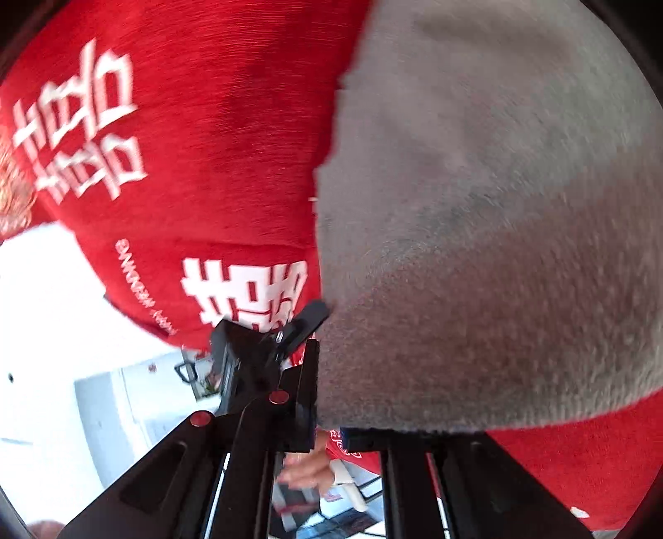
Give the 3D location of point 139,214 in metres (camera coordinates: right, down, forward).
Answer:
(-0.291, -0.107, 0.315)

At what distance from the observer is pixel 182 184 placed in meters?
0.279

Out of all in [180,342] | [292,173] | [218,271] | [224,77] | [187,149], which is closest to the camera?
[224,77]

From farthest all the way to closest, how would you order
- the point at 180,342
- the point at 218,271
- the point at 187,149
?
the point at 180,342, the point at 218,271, the point at 187,149

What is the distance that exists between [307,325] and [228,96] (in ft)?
0.775

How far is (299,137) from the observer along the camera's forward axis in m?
0.263

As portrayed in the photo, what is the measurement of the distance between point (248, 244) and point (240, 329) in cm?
23.1

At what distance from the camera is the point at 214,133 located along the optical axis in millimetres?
227

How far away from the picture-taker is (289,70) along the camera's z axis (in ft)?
0.594

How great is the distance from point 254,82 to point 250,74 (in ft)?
0.036

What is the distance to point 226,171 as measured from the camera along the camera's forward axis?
0.283 m

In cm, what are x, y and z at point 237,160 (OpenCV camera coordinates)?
(-10.5, -14.8, 27.1)

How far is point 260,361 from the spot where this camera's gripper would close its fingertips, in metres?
0.102

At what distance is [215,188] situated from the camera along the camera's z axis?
11.95 inches

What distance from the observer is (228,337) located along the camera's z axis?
26.2cm

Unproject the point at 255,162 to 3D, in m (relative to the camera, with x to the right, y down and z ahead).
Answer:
(-0.086, -0.147, 0.281)

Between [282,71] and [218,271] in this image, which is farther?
[218,271]

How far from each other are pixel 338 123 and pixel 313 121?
4.2cm

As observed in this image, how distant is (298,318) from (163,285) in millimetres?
489

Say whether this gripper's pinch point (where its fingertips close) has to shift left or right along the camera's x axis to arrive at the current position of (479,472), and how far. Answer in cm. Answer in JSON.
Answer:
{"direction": "right", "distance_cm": 4.0}

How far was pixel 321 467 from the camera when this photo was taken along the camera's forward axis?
0.695ft

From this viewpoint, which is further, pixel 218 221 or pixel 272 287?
pixel 272 287

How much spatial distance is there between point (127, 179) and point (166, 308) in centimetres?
46.5

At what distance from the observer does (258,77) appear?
180mm

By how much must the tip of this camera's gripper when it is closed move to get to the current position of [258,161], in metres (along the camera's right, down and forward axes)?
(-0.083, -0.185, 0.153)

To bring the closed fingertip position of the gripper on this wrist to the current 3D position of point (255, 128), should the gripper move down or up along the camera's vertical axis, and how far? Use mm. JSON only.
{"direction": "up", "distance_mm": 206}

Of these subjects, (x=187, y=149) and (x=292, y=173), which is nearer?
(x=187, y=149)
